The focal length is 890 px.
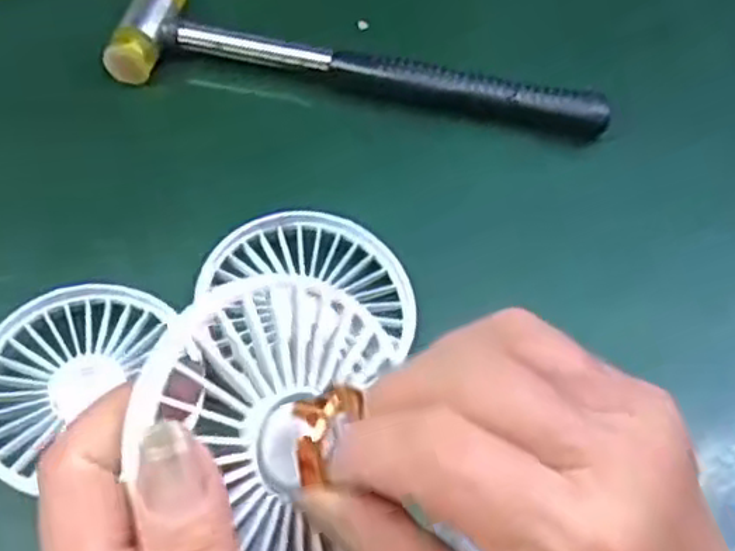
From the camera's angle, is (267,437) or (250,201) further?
(250,201)

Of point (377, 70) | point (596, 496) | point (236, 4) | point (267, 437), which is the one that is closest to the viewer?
point (596, 496)

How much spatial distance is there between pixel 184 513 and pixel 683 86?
39.0cm

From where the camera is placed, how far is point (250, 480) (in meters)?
0.23

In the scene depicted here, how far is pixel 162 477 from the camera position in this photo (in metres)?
0.20

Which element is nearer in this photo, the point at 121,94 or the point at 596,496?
the point at 596,496

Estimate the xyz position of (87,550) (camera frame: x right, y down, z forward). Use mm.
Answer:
(-62, 61, 196)

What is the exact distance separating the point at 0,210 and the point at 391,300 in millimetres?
189

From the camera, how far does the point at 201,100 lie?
0.44m

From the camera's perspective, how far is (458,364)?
0.21 metres

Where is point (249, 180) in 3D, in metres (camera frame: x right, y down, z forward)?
(-0.059, -0.047, 0.441)

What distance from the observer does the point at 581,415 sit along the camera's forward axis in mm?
202

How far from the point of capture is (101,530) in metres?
0.20

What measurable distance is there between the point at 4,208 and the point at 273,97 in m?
0.14

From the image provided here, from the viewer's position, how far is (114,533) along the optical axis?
200 millimetres

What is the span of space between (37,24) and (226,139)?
12.1 centimetres

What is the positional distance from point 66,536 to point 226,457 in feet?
0.14

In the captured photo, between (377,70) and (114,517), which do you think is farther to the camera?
(377,70)

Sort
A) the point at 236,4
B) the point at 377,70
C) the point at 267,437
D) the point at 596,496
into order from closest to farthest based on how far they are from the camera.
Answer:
the point at 596,496 → the point at 267,437 → the point at 377,70 → the point at 236,4

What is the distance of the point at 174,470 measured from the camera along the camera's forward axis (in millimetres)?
201

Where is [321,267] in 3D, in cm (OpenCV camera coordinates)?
(-2.0, -0.3, 38.6)

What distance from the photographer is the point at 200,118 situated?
1.443 feet
